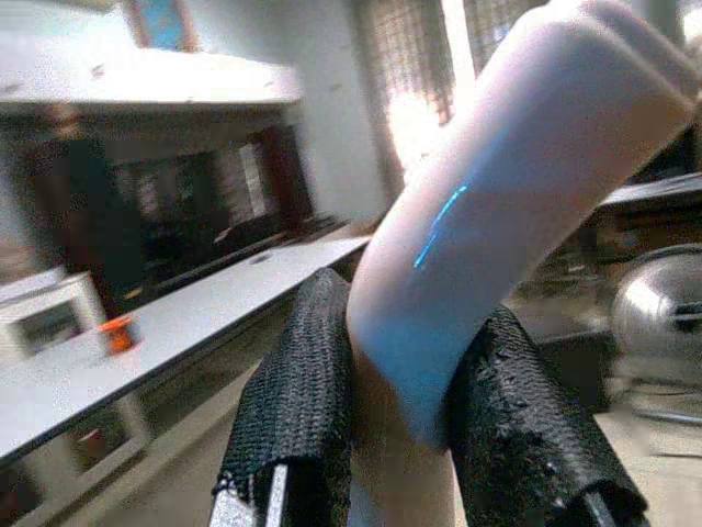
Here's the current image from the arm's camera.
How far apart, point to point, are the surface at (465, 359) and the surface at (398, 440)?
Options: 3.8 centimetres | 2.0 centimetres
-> 2.0 centimetres
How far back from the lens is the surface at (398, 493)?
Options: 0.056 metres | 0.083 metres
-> 0.083 metres
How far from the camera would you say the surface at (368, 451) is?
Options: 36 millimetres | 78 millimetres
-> 78 millimetres
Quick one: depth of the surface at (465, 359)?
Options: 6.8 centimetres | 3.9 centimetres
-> 6.8 centimetres
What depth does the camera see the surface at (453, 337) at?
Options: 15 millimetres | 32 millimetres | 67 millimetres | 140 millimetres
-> 67 millimetres
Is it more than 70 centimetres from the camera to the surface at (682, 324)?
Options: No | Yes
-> Yes
